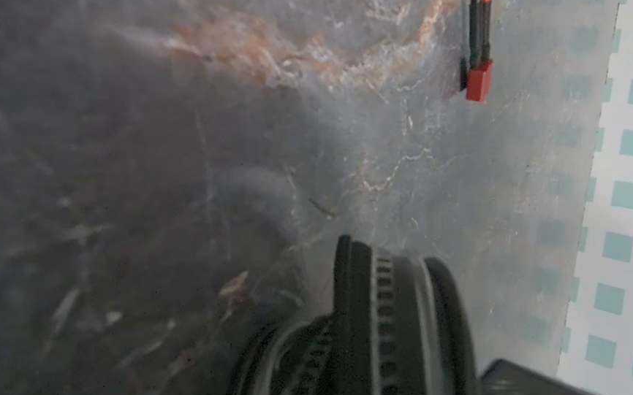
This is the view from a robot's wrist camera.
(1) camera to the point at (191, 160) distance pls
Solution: 79 mm
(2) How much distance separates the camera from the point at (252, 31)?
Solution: 84 mm
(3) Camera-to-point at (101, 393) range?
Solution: 73 mm
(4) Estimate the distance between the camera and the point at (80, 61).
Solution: 61 mm
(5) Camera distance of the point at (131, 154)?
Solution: 70 mm
